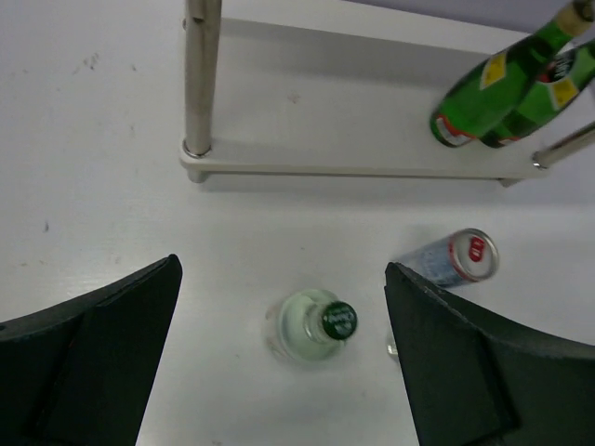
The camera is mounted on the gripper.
<question>how much further does the gripper need to advance to be level with the silver leg located at [200, 75]
Answer in m.</question>
<answer>0.171 m</answer>
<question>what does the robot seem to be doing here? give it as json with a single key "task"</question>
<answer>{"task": "picking up the bottle with the green cap"}</answer>
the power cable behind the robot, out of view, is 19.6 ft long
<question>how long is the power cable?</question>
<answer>19.6 ft</answer>
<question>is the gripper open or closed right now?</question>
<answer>it's open</answer>
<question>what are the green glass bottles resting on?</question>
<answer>the green glass bottles are on the white shelf.</answer>
